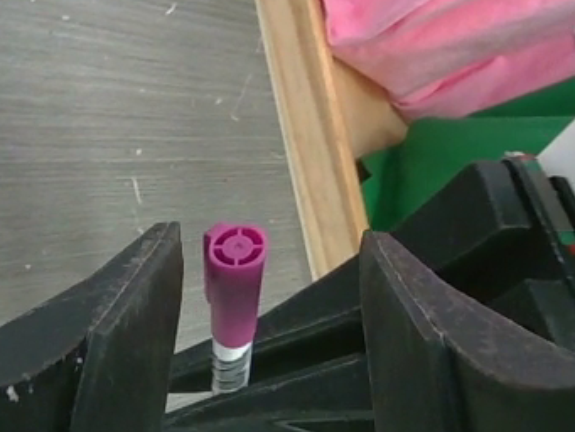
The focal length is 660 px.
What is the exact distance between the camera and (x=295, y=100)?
51.2 centimetres

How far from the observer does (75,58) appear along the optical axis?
0.385 m

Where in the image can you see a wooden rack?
[279,46]

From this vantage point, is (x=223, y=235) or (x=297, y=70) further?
(x=297, y=70)

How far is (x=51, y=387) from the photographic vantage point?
65 mm

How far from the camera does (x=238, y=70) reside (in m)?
0.496

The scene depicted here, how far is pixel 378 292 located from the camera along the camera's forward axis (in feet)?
0.400

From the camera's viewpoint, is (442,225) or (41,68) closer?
(442,225)

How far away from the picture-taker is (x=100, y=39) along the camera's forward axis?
15.80 inches

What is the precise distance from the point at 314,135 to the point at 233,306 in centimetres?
36.8

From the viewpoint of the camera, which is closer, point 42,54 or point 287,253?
point 42,54

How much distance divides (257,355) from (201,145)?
27.7 centimetres

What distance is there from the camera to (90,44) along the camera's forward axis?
395 millimetres

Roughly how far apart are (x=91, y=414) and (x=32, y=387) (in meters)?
0.020

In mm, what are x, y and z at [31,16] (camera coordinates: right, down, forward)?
(-146, -114, 366)

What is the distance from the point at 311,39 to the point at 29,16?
0.211m

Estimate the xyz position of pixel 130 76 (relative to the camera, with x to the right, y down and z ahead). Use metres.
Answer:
(-0.100, -0.089, 0.416)

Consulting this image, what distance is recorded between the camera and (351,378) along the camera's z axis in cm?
17.9
